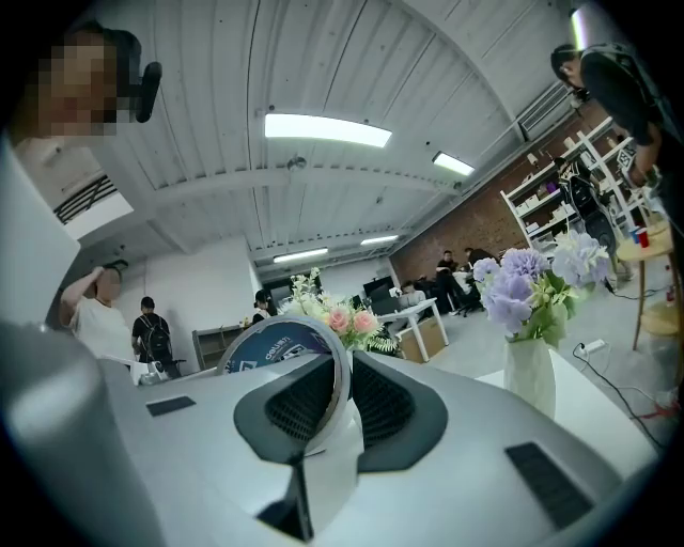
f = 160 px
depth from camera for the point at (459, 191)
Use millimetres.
3270 millimetres
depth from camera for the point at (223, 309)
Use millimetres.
2068 millimetres
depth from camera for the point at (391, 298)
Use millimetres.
2301 millimetres
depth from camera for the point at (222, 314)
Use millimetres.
2032 millimetres
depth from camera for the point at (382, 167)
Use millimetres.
2238 millimetres
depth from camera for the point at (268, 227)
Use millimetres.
2717 millimetres
